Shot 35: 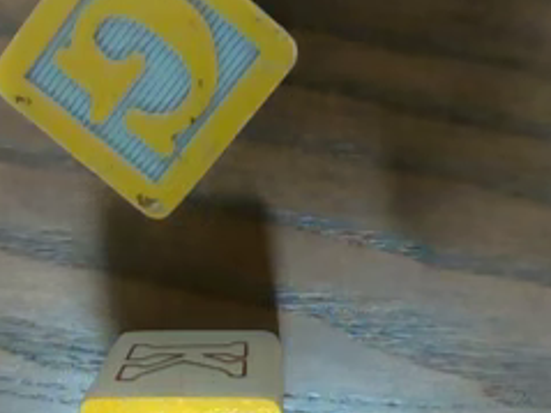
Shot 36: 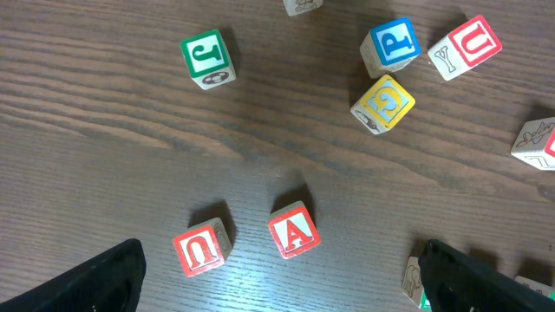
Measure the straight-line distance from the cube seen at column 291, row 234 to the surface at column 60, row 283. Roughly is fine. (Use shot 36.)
It's about 148 mm.
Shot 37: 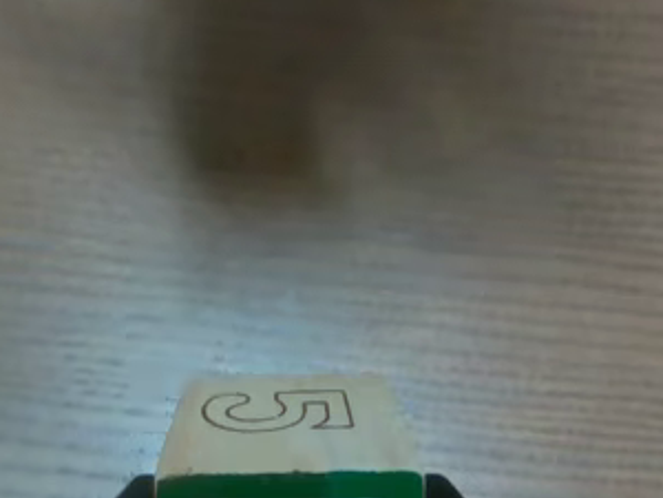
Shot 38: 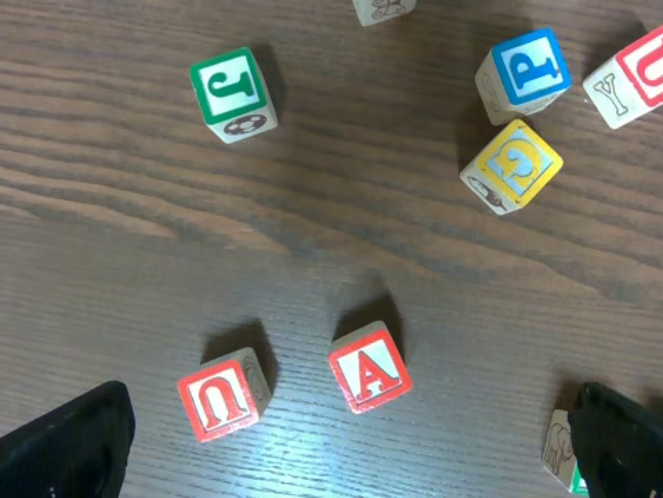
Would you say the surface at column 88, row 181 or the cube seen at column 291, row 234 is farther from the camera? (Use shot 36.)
The surface at column 88, row 181 is more distant.
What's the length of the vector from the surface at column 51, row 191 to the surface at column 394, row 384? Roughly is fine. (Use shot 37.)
Close to 95 mm.
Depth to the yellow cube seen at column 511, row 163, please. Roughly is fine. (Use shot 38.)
It's about 198 mm away.
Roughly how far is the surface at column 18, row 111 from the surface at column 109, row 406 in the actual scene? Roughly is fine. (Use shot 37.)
Somewhere around 74 mm.
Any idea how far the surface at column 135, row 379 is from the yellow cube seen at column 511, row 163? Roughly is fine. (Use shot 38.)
They're about 213 mm apart.
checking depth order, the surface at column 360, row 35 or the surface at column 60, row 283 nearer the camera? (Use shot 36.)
Should be the surface at column 60, row 283.
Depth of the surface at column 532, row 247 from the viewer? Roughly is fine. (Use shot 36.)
The camera is 224 mm from the surface at column 532, row 247.
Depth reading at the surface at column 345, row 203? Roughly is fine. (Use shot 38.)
Looks like 231 mm.
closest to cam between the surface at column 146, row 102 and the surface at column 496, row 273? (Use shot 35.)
Going with the surface at column 146, row 102.
